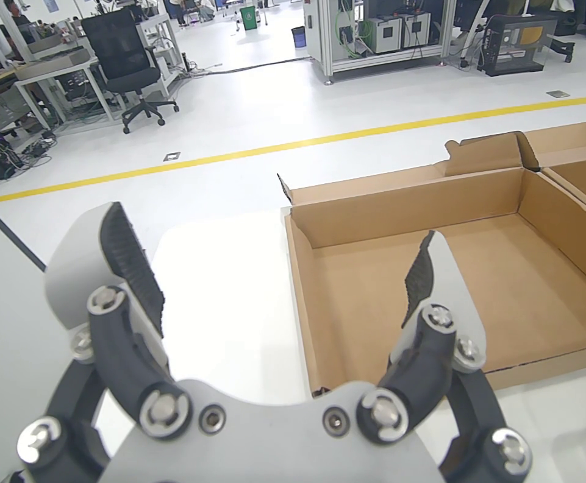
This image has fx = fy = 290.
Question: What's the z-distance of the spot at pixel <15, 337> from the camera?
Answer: approximately 0.43 metres

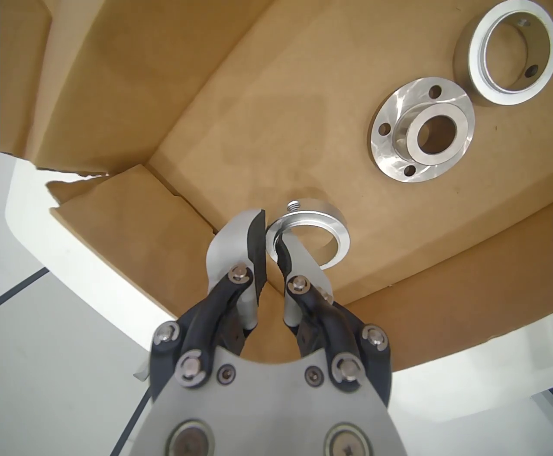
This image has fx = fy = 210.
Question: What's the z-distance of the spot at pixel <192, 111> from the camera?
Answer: approximately 0.13 metres

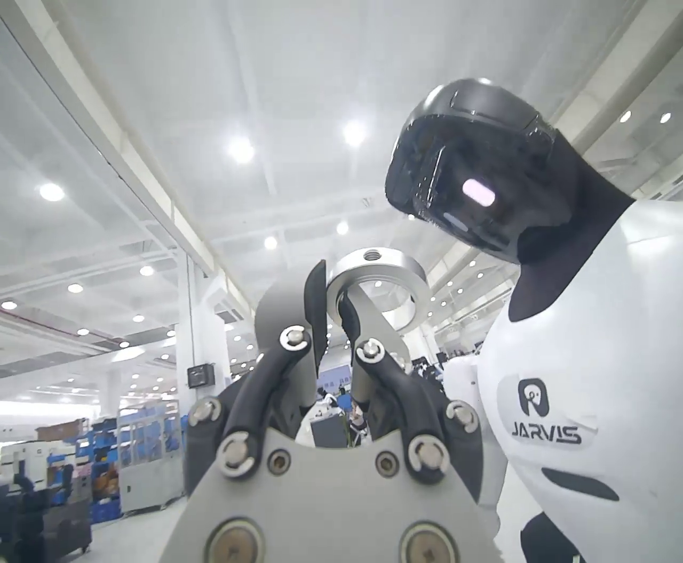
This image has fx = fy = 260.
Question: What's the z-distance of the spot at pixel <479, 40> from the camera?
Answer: approximately 3.43 metres

